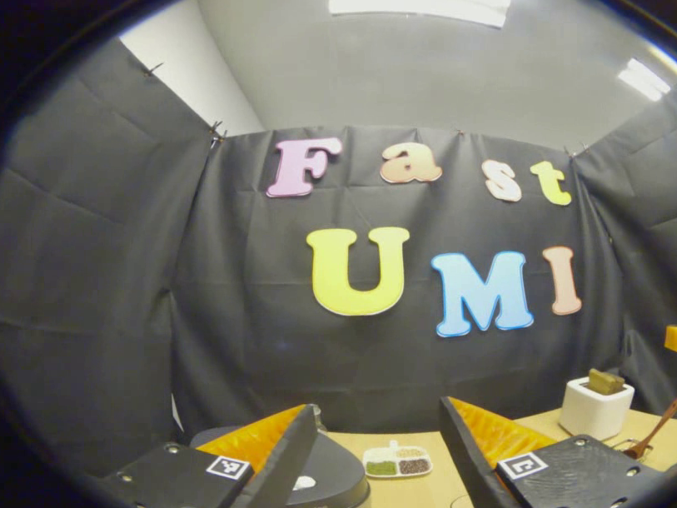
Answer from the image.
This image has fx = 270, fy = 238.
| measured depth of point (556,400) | 59.0 centimetres |
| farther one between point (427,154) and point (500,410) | point (427,154) |
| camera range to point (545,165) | 74.0 centimetres |
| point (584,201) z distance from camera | 64.0 centimetres |
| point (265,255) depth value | 92.6 centimetres |
